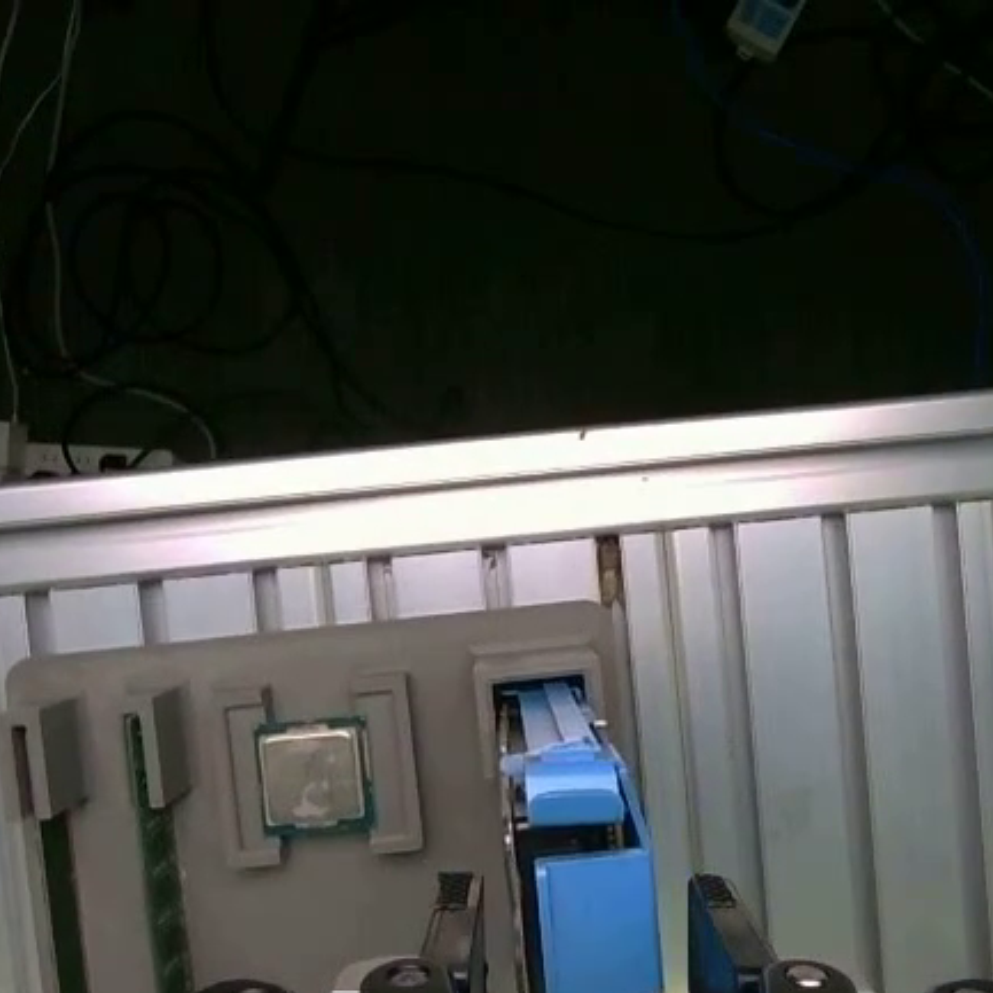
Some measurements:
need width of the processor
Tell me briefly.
Close to 1.4 inches.

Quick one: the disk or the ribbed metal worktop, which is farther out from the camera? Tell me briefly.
The ribbed metal worktop is the farther one.

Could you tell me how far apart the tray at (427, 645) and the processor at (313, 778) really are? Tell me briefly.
Roughly 2.2 inches.

